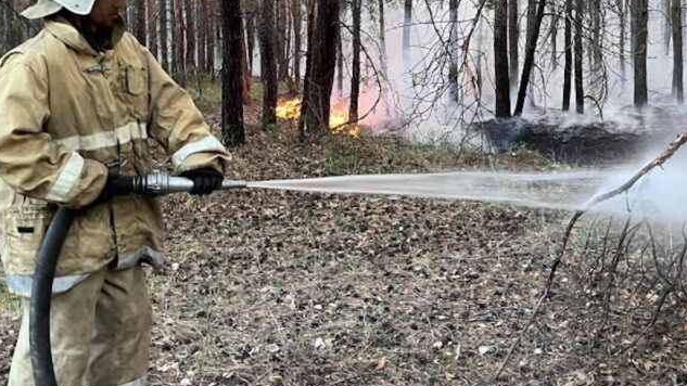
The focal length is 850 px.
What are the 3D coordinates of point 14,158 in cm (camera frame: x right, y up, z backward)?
(-115, 12, -308)

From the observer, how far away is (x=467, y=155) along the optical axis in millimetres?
12606

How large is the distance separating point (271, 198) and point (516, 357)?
6142 mm

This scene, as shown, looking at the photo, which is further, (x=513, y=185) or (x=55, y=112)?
(x=513, y=185)

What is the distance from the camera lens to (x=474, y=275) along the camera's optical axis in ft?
21.7

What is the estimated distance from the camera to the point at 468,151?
42.9 feet

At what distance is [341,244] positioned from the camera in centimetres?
821

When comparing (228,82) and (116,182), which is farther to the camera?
(228,82)

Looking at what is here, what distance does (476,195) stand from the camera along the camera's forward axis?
5.05 metres

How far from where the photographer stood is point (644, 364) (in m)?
4.52

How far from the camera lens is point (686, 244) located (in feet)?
14.6

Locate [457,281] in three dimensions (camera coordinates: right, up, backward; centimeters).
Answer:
(87, -67, -646)

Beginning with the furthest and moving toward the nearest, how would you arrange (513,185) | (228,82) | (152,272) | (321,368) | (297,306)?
(228,82), (513,185), (152,272), (297,306), (321,368)

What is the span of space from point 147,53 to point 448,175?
4536 millimetres

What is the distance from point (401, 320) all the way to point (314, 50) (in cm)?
823

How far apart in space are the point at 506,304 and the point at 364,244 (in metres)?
2.62

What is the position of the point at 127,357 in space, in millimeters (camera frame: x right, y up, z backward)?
(-917, -701, -3697)

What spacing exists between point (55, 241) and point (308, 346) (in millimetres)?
2150

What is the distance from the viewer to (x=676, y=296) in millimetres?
5055

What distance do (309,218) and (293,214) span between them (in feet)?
0.94

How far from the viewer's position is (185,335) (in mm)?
5355

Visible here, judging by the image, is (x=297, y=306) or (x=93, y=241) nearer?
(x=93, y=241)

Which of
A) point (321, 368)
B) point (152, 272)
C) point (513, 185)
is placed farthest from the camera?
point (513, 185)
